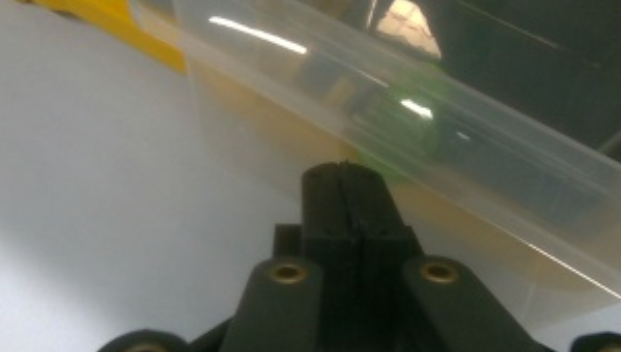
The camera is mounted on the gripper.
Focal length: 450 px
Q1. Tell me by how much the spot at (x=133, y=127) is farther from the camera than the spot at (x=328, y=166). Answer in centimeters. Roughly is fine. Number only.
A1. 8

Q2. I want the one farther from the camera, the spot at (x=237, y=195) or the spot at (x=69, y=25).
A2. spot at (x=69, y=25)

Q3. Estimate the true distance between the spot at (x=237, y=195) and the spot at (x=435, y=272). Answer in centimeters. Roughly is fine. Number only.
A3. 11

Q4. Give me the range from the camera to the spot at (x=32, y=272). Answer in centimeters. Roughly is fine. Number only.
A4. 15

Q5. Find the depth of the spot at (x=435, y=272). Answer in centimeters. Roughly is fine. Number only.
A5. 7

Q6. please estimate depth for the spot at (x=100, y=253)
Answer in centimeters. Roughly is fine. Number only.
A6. 16

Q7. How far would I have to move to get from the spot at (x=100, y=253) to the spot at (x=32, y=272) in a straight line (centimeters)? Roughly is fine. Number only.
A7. 2

